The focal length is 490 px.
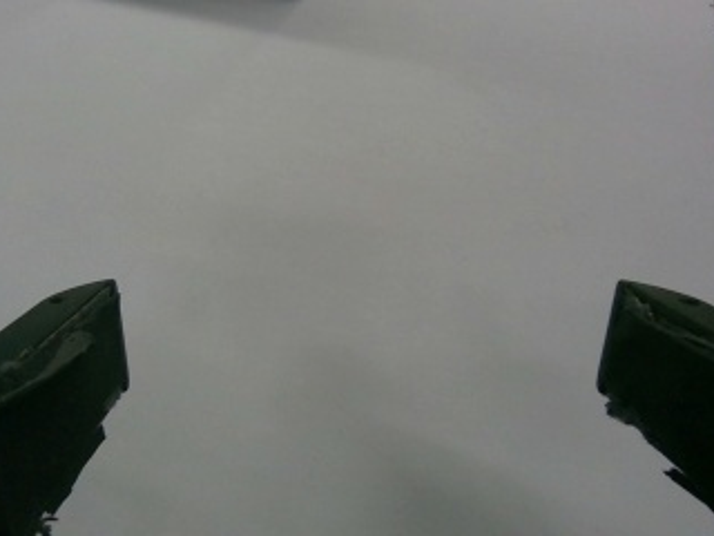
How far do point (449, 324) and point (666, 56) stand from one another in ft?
0.69

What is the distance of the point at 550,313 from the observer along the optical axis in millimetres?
179

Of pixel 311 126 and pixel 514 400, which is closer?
pixel 514 400

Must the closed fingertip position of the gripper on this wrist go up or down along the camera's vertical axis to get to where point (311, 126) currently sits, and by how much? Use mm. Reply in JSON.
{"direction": "up", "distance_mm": 73}

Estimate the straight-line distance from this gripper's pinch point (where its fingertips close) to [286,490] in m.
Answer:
0.07

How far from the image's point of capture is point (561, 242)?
0.648 feet

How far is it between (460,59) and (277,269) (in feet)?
0.53

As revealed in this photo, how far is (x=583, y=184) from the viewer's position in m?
0.22

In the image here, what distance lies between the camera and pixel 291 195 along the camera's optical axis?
20.1cm

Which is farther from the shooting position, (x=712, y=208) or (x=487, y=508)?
(x=712, y=208)

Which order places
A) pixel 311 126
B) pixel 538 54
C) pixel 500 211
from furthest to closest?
pixel 538 54 > pixel 311 126 > pixel 500 211

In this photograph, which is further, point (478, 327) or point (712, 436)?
point (478, 327)

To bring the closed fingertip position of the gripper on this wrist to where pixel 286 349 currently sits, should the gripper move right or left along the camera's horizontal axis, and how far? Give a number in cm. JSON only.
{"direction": "left", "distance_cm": 2.4}

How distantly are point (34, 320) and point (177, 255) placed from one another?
4.44 inches

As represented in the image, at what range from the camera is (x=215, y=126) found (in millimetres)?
221

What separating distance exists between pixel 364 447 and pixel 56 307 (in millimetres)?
102

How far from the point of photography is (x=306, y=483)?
0.14m

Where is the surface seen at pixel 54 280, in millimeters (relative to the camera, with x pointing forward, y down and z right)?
(169, 4, -111)

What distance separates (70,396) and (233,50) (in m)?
0.23

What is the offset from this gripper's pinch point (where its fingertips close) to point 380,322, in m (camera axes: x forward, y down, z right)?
(0.059, 0.013, 0.008)

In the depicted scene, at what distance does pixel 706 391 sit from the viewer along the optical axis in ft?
0.24

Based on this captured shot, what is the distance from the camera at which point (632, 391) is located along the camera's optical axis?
8.5cm

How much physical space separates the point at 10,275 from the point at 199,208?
2.90 inches

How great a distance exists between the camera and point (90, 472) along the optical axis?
5.33 inches

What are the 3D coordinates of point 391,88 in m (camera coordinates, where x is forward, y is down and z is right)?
(0.244, -0.090, 0.017)

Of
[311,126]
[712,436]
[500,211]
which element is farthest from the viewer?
[311,126]

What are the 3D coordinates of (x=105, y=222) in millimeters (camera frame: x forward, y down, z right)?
(186, -18, -100)
